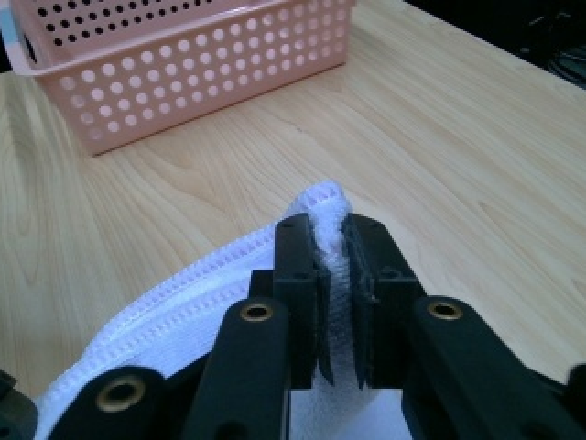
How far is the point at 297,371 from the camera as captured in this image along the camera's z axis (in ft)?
0.261

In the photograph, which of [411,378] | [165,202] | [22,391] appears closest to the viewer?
[411,378]

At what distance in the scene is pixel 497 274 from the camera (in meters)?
0.244

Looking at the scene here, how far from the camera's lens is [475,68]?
1.297ft

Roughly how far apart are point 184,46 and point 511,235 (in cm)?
28.1

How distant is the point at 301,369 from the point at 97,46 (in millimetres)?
489

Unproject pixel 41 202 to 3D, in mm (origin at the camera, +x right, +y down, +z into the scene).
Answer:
(-196, -14, 308)

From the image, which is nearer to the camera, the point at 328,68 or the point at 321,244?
the point at 321,244

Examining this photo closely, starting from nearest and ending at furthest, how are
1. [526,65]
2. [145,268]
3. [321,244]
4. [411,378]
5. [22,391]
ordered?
[411,378], [321,244], [22,391], [145,268], [526,65]

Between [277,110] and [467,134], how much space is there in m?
0.167

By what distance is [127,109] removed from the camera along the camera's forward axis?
328mm

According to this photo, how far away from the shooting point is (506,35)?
143.3 centimetres

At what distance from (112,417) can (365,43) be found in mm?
459

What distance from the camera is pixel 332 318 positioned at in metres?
0.094

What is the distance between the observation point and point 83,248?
0.276 meters

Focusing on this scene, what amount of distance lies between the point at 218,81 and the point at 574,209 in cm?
29.5

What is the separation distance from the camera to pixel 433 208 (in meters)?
0.281

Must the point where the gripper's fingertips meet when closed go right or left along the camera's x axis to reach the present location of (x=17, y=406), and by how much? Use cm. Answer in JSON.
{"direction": "left", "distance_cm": 8.8}

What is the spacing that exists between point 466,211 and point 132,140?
278 mm

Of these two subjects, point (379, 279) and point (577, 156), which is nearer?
point (379, 279)

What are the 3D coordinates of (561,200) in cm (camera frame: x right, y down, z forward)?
(19.0, -1.4, 27.9)

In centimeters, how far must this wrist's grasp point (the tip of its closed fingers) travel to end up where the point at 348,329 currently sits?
2.5

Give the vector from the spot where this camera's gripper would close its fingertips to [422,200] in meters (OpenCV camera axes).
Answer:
(0.084, -0.022, 0.173)

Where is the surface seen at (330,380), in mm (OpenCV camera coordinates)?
(9, 39, 96)

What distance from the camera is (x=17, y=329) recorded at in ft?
0.786

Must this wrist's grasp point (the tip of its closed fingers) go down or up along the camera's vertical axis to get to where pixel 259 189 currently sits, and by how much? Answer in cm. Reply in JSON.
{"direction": "up", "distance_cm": 3.1}

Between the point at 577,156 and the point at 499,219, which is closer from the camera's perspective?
the point at 499,219
